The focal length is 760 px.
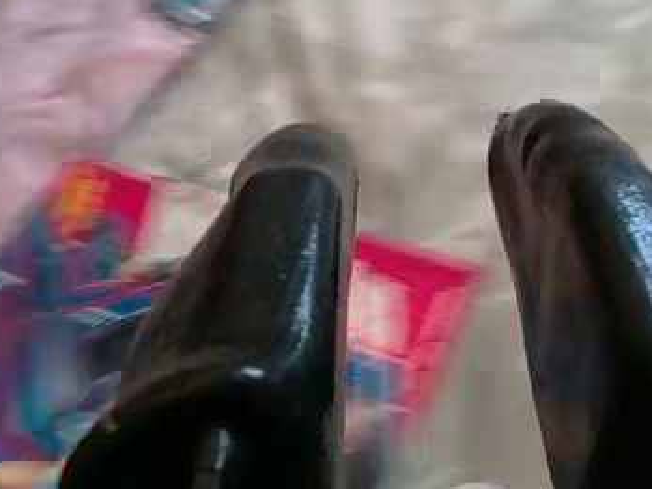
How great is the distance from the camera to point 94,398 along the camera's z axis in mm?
301

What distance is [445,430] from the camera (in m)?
0.279

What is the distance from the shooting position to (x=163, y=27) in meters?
0.442

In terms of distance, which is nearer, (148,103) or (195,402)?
(195,402)

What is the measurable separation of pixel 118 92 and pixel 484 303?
0.232 m

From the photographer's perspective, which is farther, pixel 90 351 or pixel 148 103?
pixel 148 103

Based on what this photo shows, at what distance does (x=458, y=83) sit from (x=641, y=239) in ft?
1.137

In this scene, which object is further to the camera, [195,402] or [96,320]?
[96,320]

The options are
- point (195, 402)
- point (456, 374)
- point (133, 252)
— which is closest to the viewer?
point (195, 402)

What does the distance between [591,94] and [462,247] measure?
12.3 cm

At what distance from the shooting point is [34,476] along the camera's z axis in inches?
11.24

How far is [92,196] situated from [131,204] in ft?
0.071

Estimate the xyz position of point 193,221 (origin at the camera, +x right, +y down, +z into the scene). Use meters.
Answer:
(-0.060, -0.011, 0.351)

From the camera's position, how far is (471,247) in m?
0.325

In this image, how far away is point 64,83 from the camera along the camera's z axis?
423mm

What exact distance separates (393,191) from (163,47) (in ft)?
0.556

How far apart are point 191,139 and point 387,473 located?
0.703 feet

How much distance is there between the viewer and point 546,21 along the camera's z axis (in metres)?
0.416

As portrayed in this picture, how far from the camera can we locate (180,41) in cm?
43.4

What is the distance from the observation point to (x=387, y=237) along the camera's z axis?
1.096 feet

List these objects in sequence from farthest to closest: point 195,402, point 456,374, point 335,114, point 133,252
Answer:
1. point 335,114
2. point 133,252
3. point 456,374
4. point 195,402

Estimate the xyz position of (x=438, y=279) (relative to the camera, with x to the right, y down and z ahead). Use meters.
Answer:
(0.046, 0.014, 0.304)

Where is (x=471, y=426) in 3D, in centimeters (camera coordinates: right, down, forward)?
(5.5, 6.9, 27.8)
